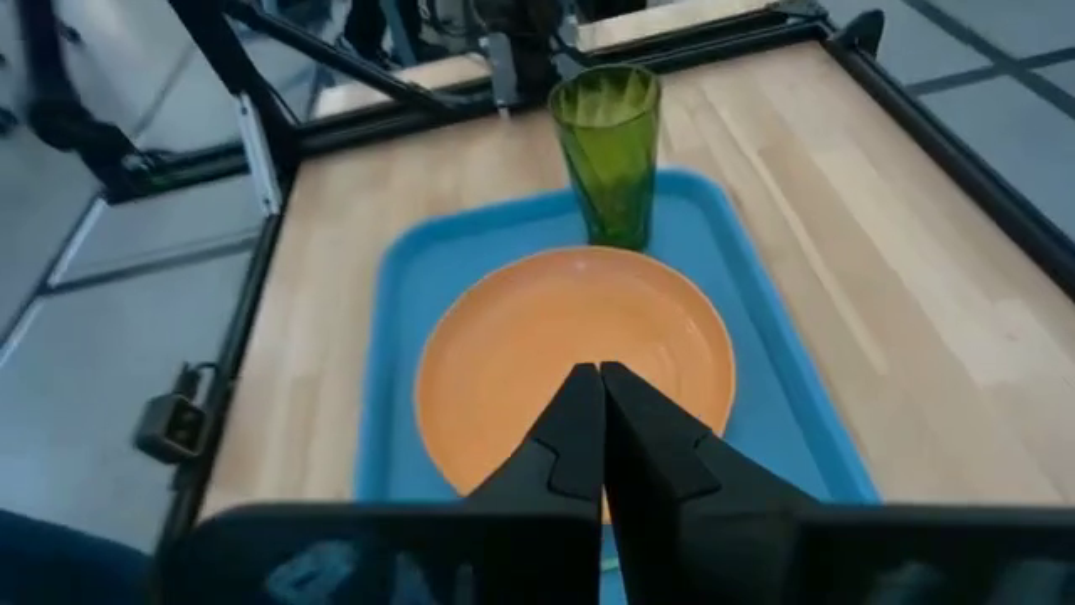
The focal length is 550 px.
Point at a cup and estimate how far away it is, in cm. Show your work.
Position in the image: (607, 101)
Edges: (604, 66), (604, 244)
Size in pixels = 244 - 66 = 178 px
True size ≈ 15.8 cm
Distance = focal length * true size / size in pixels = 550 * 15.8 / 178 = 48.8 cm
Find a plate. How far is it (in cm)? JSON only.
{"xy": [588, 303], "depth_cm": 49.7}
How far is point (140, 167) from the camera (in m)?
0.786
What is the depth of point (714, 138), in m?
0.631
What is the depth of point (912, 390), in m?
0.399
